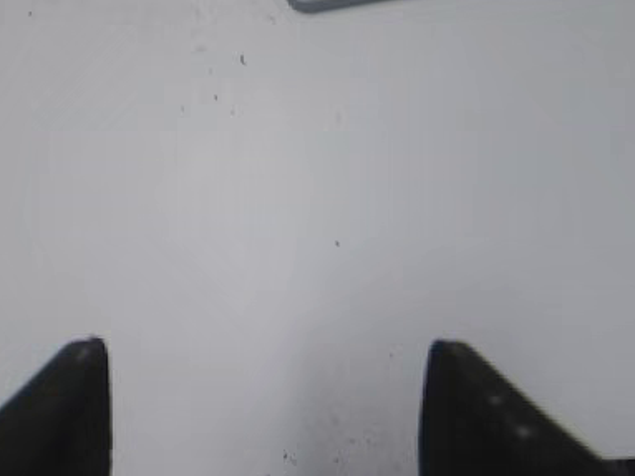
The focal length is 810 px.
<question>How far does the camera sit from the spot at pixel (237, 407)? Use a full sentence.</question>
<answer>Looking through the camera, the spot at pixel (237, 407) is about 35.8 cm away.</answer>
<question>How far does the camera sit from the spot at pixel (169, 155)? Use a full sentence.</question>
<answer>Looking through the camera, the spot at pixel (169, 155) is about 37.4 cm away.</answer>
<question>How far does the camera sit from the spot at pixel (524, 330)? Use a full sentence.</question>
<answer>Looking through the camera, the spot at pixel (524, 330) is about 35.8 cm away.</answer>
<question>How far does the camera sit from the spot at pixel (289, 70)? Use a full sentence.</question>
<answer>Looking through the camera, the spot at pixel (289, 70) is about 37.7 cm away.</answer>
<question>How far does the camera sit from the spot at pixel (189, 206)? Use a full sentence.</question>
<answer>Looking through the camera, the spot at pixel (189, 206) is about 37.0 cm away.</answer>
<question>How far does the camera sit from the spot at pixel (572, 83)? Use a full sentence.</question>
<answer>Looking through the camera, the spot at pixel (572, 83) is about 37.1 cm away.</answer>
